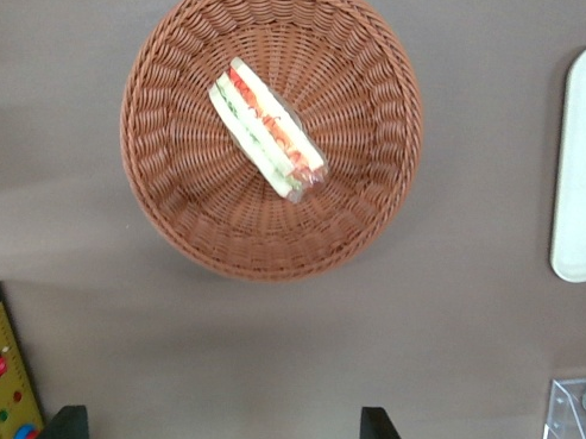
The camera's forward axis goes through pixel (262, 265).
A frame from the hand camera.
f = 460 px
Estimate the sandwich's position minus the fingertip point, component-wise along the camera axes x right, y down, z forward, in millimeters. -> 20, -163, 235
